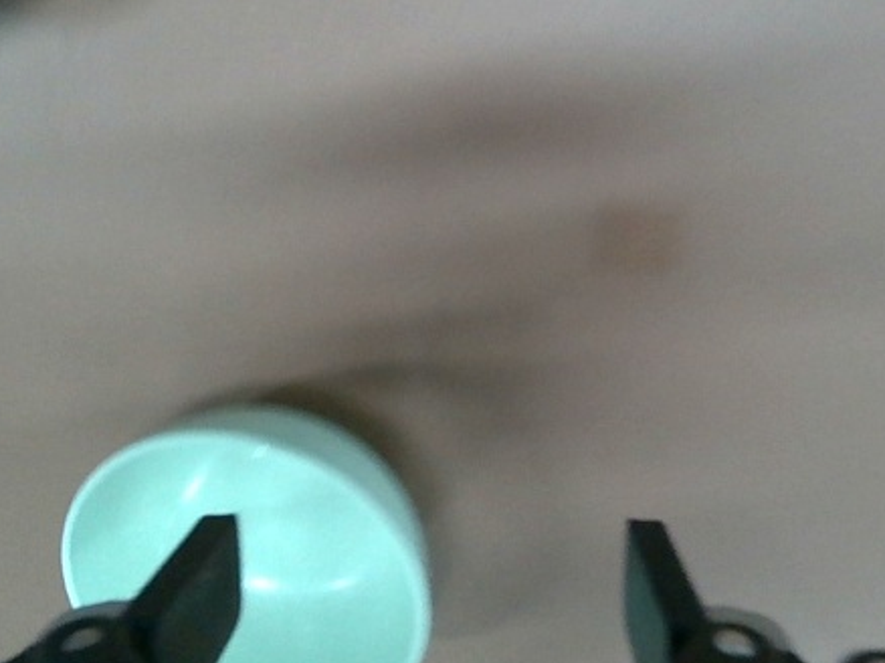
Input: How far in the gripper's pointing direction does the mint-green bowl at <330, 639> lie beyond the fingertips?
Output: 5.1 in
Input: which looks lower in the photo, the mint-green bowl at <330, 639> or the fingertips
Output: the mint-green bowl at <330, 639>
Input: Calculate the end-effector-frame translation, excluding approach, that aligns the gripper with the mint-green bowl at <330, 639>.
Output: left by 2.0 in / down by 4.1 in
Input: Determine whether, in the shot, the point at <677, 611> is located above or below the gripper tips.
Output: below
